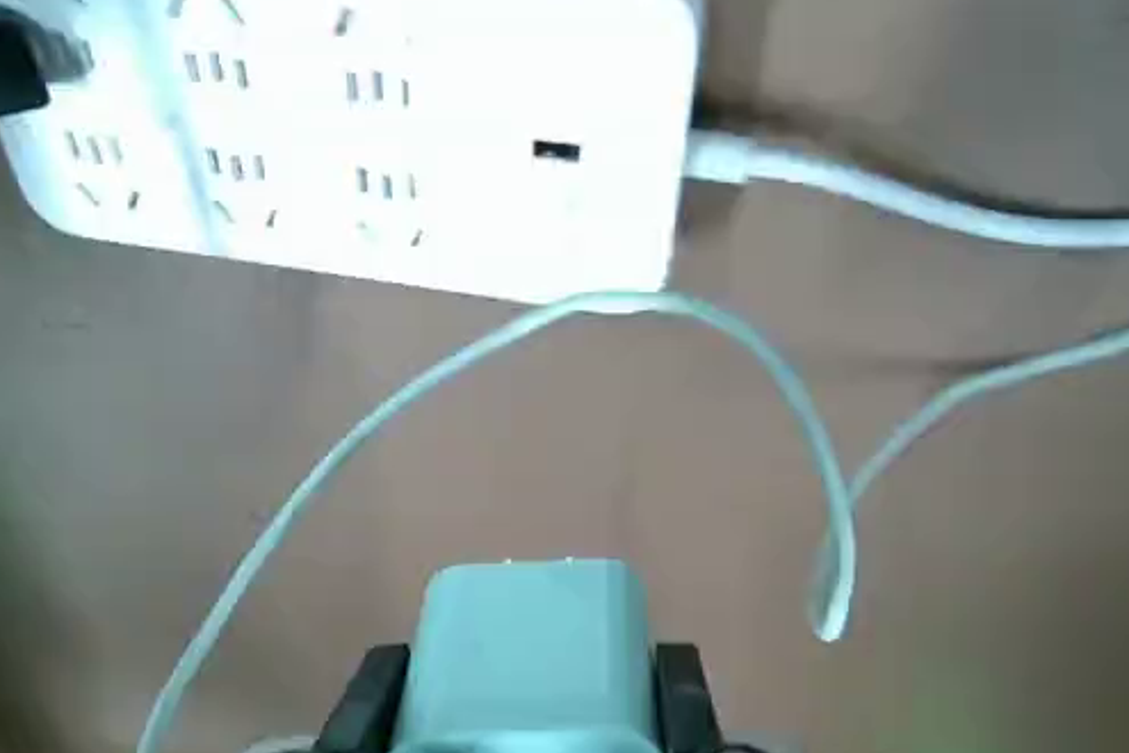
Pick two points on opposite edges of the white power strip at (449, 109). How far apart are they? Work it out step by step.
Actual size ≈ 16.0 cm
Edge pixels: (47, 68), (685, 133)
Size in pixels = √((685 - 47)² + (133 - 68)²) = 641 px
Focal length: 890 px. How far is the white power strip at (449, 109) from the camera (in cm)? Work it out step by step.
Distance from the camera = focal length · actual size / size in pixels = 890 · 16.0 / 641 = 22.2 cm
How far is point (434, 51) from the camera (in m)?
0.20
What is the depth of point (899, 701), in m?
0.38
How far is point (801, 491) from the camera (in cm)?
31.0
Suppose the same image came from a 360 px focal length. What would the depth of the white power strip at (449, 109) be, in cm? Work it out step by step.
Distance from the camera = focal length · actual size / size in pixels = 360 · 16.0 / 641 = 9.0 cm
